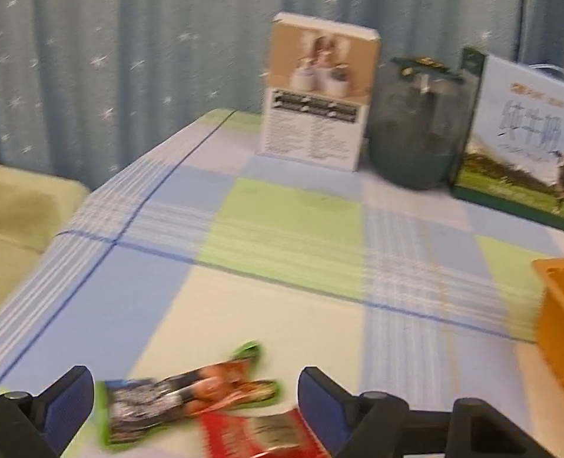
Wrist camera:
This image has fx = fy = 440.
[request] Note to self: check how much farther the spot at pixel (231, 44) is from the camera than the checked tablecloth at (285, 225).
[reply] About 30.3 centimetres.
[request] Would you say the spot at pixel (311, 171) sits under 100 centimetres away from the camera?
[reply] Yes
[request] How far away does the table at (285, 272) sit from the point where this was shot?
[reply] It's about 37.8 centimetres away.
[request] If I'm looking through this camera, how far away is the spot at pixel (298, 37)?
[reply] That's 51.2 centimetres.
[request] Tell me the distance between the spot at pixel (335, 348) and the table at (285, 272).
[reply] Around 9.0 centimetres.
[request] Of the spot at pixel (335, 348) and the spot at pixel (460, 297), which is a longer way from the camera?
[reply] The spot at pixel (460, 297) is farther.
